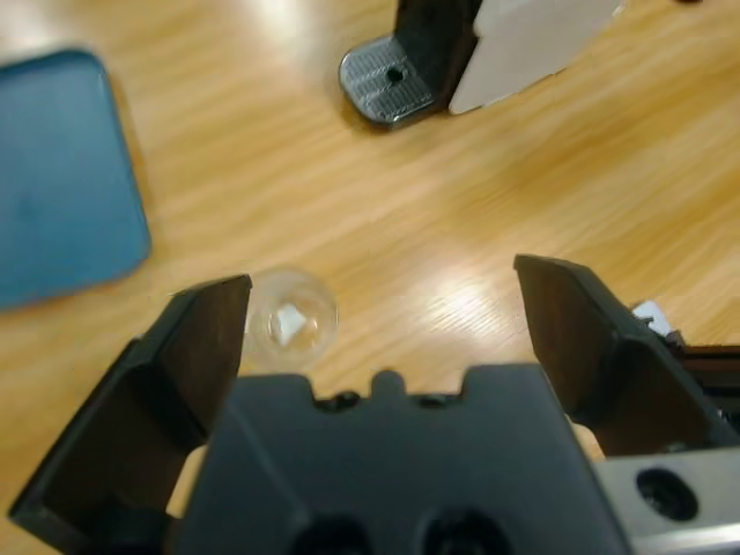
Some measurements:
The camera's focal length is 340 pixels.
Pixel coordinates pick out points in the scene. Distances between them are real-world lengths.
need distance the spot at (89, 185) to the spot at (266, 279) The distance is about 176 millimeters.
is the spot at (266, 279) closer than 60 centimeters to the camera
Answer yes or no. yes
